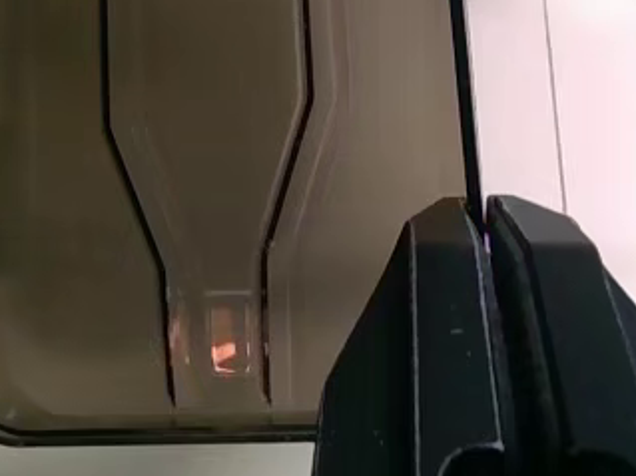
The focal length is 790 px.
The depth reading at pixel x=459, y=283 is 7 centimetres.
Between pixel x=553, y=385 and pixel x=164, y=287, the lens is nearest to pixel x=553, y=385.
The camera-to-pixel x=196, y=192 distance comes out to 12 centimetres.
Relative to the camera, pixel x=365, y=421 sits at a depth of 6 centimetres.
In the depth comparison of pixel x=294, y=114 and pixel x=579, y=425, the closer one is pixel x=579, y=425.
